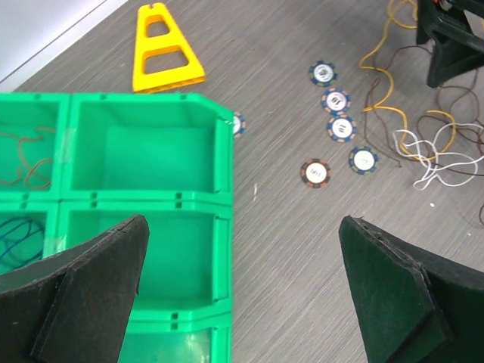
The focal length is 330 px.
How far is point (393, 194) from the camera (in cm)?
44.1
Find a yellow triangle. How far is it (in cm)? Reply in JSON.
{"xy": [151, 45], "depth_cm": 44.5}
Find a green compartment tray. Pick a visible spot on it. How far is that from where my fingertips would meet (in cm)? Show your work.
Where the fingertips would meet: at (247, 222), depth ≈ 14.9 cm
Green compartment tray: at (22, 115), depth ≈ 39.1 cm
Ahead = object depth - fingertip depth = 39.1 - 14.9 = 24.2 cm
Right of the fingertips ≈ -27.7 cm
Down from the fingertips ≈ -9.9 cm
Distance = √(ahead² + right² + down²) = √(24.2² + (-27.7)² + (-9.9)²) = 38.1 cm
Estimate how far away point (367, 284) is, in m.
0.117
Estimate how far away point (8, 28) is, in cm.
41.1
